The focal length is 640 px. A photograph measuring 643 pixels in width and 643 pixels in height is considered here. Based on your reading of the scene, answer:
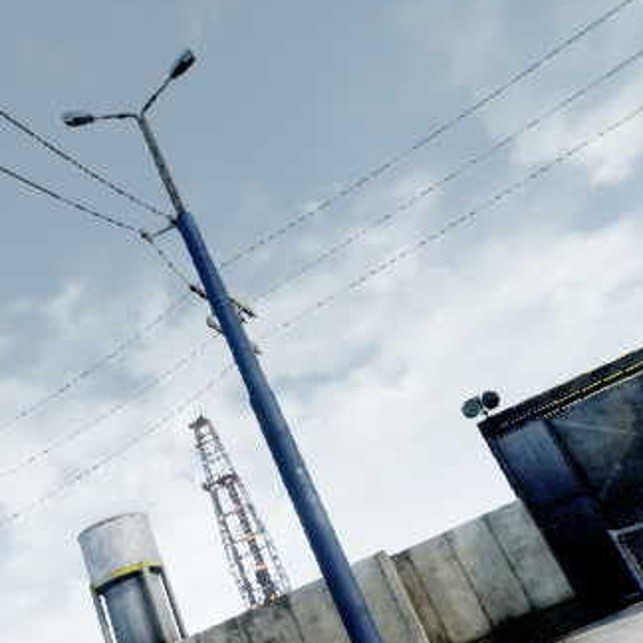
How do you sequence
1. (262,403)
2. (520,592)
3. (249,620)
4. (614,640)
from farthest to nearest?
(520,592)
(249,620)
(614,640)
(262,403)

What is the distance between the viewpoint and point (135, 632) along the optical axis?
31641 mm

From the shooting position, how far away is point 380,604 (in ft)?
47.9

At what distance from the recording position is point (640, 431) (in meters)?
18.6

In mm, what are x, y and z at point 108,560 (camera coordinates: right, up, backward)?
(-11824, -13283, -32898)

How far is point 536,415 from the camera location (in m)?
19.1

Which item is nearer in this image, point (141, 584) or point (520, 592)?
point (520, 592)

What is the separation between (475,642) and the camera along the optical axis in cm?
1688

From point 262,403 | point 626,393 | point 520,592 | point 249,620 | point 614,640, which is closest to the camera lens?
point 262,403

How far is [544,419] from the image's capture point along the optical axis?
62.8ft

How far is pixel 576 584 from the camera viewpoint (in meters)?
17.2

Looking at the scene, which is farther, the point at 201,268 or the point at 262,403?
the point at 201,268

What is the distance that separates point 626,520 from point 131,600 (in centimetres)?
2563

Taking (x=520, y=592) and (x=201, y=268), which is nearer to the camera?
(x=201, y=268)

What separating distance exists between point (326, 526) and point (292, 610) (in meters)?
9.68

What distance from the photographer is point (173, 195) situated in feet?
28.1

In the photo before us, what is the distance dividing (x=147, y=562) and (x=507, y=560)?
74.9 ft

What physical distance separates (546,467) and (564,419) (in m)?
1.57

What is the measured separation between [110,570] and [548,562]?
2446 centimetres

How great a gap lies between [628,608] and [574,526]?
7.72 ft

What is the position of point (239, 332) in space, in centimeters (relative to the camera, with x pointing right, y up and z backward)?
(-101, -17, -751)

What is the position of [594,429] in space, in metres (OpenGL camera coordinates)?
(7.78, -3.26, -18.83)

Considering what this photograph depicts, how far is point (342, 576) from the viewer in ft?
20.4
